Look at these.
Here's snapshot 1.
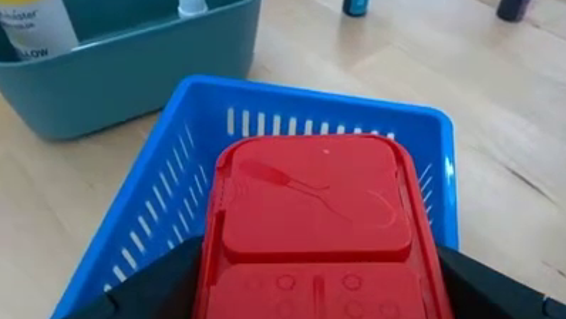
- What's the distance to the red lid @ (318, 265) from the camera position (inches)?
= 3.4
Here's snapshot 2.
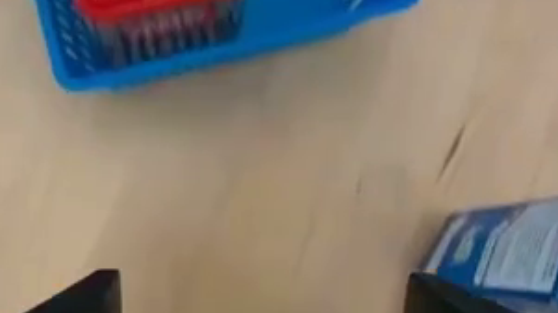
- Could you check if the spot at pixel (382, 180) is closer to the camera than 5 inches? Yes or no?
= no
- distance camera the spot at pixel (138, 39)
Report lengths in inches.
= 9.2
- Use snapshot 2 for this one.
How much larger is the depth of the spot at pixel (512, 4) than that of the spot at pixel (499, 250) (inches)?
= 4.1
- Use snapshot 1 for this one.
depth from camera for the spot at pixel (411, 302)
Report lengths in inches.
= 3.2
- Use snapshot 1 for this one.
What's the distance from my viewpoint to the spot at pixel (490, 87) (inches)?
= 11.4
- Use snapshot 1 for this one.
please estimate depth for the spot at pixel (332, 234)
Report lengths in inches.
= 3.6
